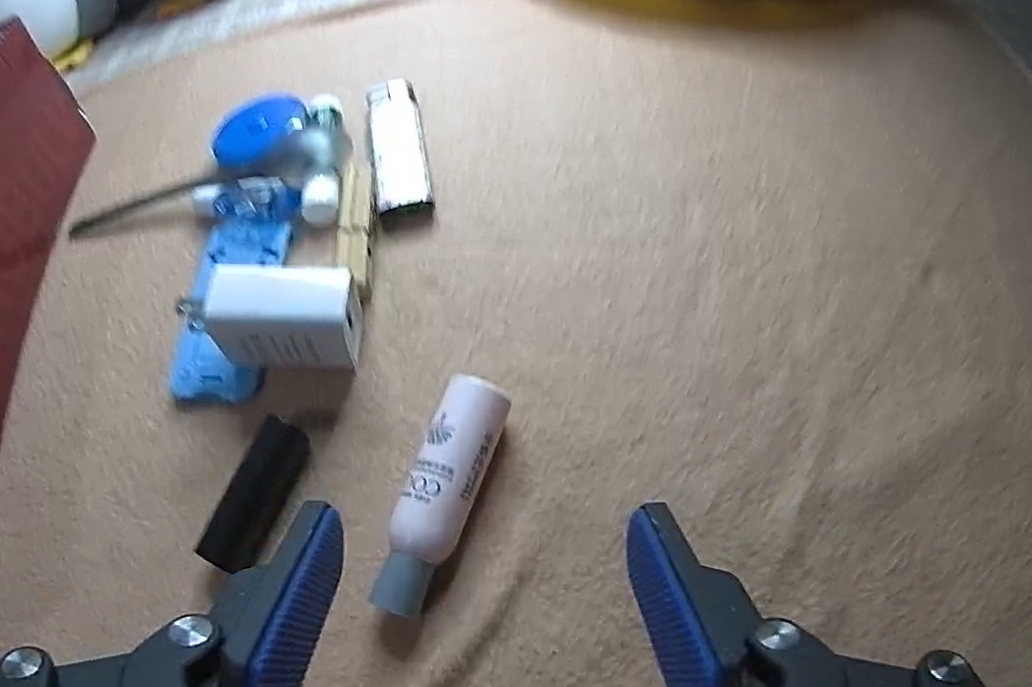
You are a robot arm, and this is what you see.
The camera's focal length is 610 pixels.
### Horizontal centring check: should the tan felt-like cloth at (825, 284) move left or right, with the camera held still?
left

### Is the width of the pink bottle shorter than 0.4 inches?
No

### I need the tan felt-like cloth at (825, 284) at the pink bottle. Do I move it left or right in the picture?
left

